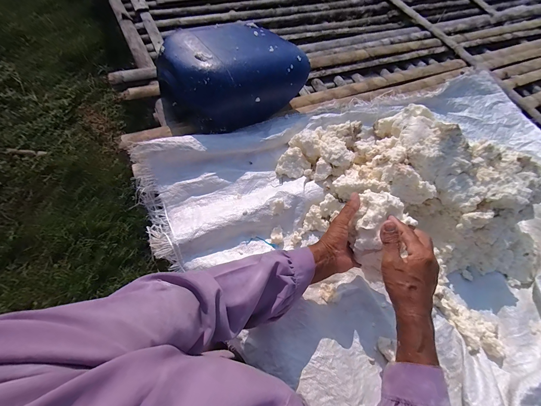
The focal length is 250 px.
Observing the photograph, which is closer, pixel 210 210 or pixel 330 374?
pixel 330 374

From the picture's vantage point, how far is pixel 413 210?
1.928ft

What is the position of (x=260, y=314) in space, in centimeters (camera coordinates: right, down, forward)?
(-1.4, 15.9, 36.3)

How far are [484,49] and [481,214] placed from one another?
0.868 m

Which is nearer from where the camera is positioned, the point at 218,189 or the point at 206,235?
the point at 206,235

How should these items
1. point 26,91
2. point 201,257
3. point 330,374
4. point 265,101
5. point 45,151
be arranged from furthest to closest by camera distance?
1. point 26,91
2. point 45,151
3. point 265,101
4. point 201,257
5. point 330,374

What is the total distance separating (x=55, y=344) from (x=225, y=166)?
47.6cm

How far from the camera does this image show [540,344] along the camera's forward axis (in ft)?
1.543

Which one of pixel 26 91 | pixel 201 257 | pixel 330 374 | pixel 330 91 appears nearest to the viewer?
pixel 330 374

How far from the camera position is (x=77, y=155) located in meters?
1.365

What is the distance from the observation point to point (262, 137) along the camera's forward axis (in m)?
0.621

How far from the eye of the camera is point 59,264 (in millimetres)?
1101

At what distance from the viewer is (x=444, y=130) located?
1.660ft

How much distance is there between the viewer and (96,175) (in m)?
1.348

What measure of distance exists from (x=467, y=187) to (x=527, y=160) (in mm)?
138

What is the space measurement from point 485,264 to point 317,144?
0.450m

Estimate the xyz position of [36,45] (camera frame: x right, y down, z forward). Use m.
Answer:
(-1.665, -1.123, 1.806)

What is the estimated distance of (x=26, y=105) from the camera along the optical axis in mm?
1412

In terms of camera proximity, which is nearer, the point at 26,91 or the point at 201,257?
the point at 201,257

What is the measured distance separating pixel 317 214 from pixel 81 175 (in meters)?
1.359

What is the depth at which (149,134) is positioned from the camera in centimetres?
62.2

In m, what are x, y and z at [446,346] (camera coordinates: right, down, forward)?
(0.328, 0.267, 0.473)

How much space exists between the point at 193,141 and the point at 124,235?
887mm
